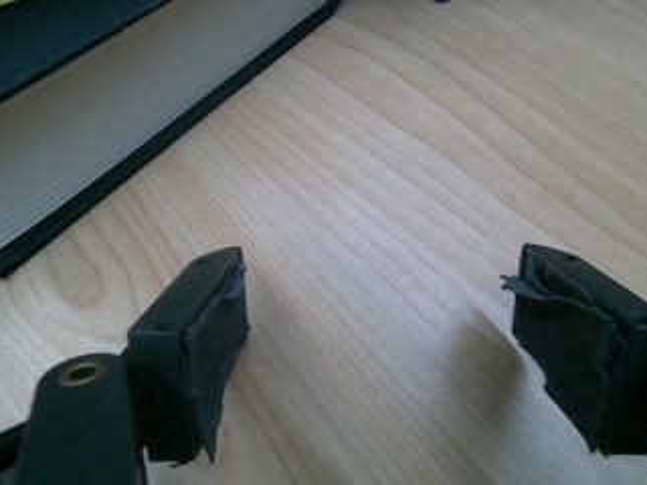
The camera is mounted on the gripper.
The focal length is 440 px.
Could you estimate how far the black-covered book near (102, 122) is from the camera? 4.6 in.
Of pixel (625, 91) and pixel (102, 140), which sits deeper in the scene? Pixel (625, 91).
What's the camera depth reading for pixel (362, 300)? 4.4 in.
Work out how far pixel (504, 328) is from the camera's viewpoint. 4.3 in.
